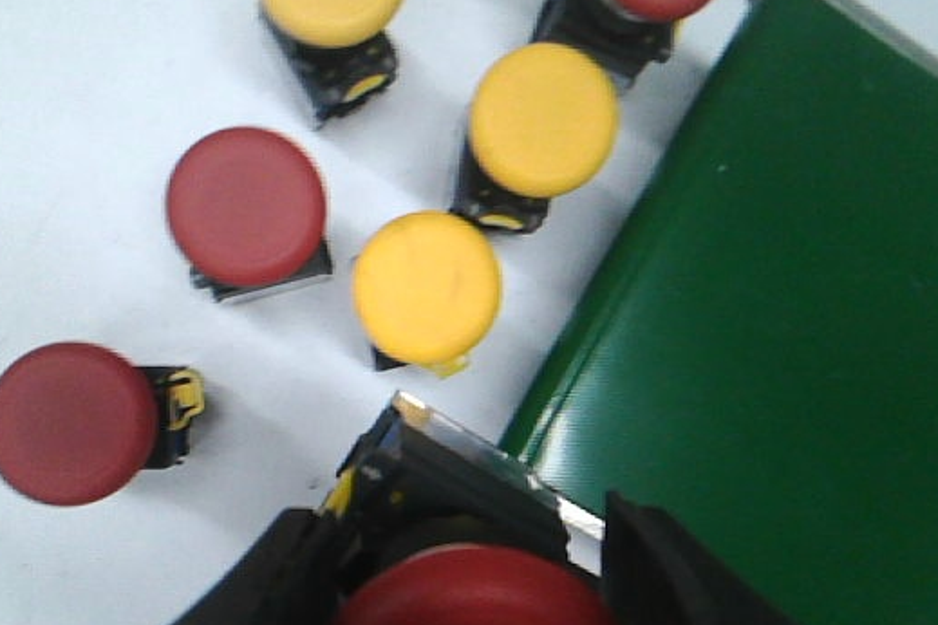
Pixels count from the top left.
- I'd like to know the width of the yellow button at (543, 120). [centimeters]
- Approximately 3.9 cm.
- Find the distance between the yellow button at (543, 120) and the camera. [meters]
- Roughly 0.225 m.
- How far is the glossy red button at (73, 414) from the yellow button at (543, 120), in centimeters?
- Best guess: 13.5 cm.
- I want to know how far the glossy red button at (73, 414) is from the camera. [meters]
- About 0.209 m from the camera.
